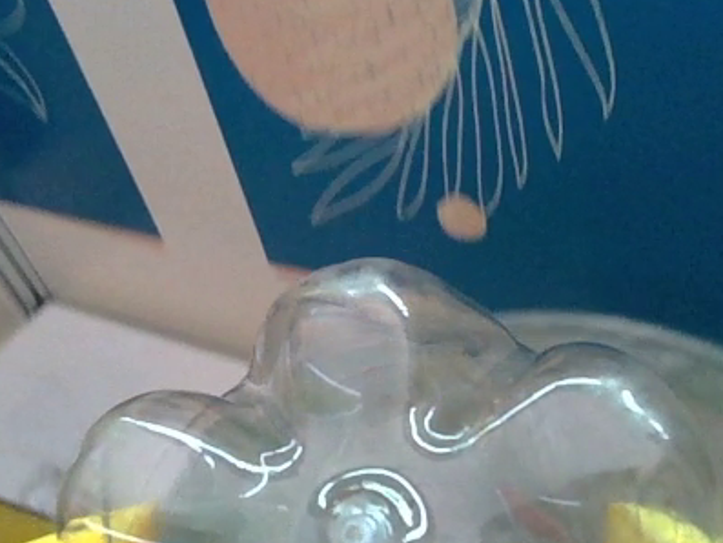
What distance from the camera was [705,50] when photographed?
0.331 metres

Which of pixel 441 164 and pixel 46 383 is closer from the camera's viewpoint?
pixel 441 164

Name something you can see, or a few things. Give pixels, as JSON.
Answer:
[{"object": "clear plastic bottle", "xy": [376, 476]}]

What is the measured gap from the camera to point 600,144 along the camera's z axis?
0.390 meters

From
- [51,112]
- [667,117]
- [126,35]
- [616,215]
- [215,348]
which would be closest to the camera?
[667,117]

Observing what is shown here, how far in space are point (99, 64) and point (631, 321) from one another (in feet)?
1.414

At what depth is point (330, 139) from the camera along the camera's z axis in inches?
19.19

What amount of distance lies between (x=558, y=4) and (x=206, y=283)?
445 mm

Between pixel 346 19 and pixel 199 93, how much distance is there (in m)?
0.151

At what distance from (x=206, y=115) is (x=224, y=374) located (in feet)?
0.929

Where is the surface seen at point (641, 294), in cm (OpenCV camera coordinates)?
(17.7, 1.5, 44.5)

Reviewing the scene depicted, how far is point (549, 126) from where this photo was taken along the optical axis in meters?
0.399

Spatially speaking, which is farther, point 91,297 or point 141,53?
point 91,297

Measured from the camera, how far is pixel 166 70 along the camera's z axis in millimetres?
521

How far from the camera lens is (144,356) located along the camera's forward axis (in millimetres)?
755

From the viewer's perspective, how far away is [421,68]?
41.4 centimetres

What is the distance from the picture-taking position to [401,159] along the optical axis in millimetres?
468

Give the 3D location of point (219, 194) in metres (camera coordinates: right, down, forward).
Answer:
(-0.116, -0.063, 0.590)
